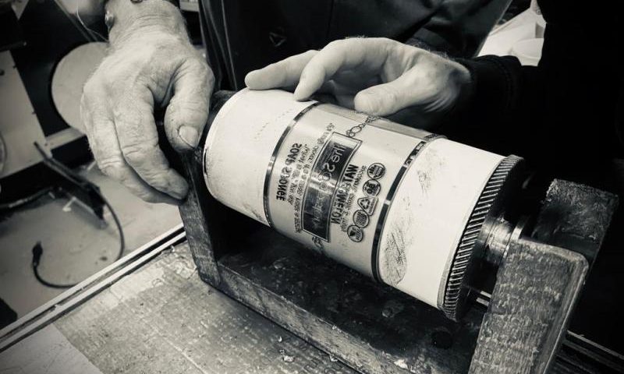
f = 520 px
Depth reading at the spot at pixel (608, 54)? The camera is 50.9 cm from the spot at pixel (608, 54).
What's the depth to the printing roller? Roughly 37.1 cm.
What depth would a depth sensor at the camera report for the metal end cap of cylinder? 34.2 cm or so.
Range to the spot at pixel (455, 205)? The camera is 34.3 cm from the spot at pixel (455, 205).
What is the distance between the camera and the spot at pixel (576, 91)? Estimated at 54.8 cm.
